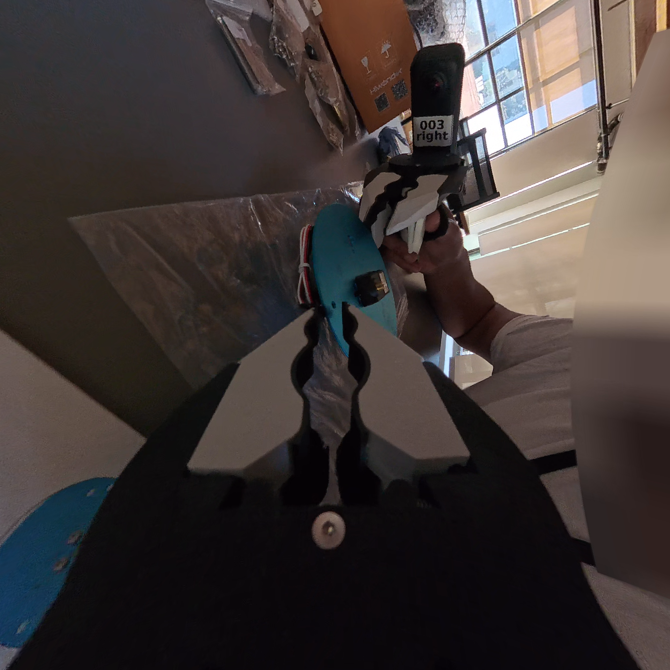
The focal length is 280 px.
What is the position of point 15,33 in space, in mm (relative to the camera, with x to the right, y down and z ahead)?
(-101, -95, 89)

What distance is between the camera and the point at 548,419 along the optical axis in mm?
298

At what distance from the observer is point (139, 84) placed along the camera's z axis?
12.1 cm

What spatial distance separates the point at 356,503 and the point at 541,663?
0.486 ft

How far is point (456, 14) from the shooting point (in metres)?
0.483

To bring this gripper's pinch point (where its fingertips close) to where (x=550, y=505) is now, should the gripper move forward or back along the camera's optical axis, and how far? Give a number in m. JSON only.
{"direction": "back", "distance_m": 0.095}

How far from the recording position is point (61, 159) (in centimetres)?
9.3

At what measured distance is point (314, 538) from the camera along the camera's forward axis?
4.9cm

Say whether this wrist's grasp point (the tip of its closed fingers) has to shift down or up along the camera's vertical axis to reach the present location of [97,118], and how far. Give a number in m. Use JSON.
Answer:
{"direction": "up", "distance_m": 0.066}

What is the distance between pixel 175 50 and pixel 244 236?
3.73 inches

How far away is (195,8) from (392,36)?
10.25 inches

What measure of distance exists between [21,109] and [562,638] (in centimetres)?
17.7

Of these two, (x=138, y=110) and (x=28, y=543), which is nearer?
(x=28, y=543)

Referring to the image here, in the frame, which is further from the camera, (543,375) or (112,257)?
(543,375)

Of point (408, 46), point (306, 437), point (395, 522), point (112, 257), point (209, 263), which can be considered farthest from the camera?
point (408, 46)

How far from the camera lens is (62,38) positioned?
100mm

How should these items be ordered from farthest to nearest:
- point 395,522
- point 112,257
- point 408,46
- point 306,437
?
point 408,46 > point 112,257 > point 306,437 > point 395,522

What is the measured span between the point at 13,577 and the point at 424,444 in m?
0.104

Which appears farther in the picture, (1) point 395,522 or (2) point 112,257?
(2) point 112,257

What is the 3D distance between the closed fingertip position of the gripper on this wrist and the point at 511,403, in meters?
0.302

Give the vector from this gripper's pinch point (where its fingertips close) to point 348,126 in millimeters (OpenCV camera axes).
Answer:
(16, -231, 179)

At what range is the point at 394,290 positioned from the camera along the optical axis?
35.4 cm

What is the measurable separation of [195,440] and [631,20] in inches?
263.44

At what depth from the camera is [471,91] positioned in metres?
4.879

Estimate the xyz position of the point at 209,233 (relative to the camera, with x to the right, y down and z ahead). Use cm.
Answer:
(-6.1, -4.9, 13.6)

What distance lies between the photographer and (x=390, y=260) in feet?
1.151

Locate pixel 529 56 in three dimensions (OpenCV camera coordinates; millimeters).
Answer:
(3071, -4397, 4430)
